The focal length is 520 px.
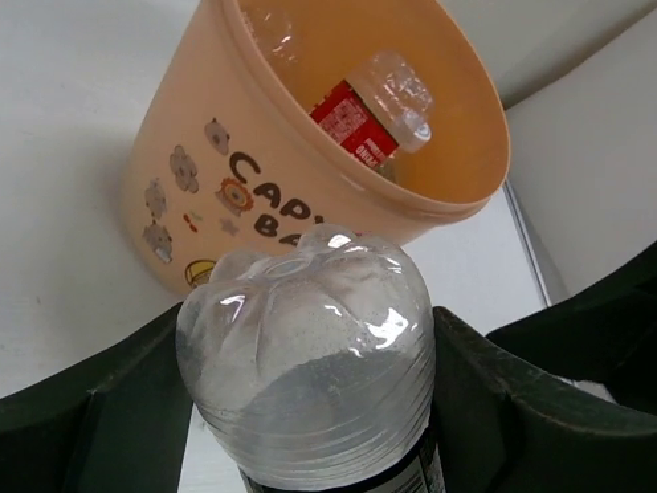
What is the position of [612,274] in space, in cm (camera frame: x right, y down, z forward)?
(12.5, 1.2, 22.4)

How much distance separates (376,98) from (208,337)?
26.8 centimetres

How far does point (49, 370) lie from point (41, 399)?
322mm

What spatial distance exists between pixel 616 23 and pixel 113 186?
841 mm

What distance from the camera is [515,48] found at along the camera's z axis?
0.878 m

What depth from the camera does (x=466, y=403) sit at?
10.0 centimetres

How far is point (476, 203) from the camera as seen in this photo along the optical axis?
0.316 meters

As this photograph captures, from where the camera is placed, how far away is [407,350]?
0.117m

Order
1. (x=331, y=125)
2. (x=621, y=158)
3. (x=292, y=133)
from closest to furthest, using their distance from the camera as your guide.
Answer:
1. (x=292, y=133)
2. (x=331, y=125)
3. (x=621, y=158)

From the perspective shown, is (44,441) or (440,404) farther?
(440,404)

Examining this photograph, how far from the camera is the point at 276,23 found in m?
0.408

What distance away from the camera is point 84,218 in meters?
0.423

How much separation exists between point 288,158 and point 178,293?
0.676 ft

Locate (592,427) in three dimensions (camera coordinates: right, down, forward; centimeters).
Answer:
(3.2, 2.2, 6.2)

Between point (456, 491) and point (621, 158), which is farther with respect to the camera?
point (621, 158)

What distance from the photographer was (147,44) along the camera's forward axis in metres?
0.547

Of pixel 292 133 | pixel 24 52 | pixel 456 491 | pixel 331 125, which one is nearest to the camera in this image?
pixel 456 491

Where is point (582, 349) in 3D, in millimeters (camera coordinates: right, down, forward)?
(115, 46, 231)

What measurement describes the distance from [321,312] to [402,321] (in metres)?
0.021

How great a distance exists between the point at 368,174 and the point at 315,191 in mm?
35

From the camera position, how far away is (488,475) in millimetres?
86

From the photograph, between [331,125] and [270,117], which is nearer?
[270,117]

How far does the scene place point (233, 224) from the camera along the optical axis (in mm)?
333
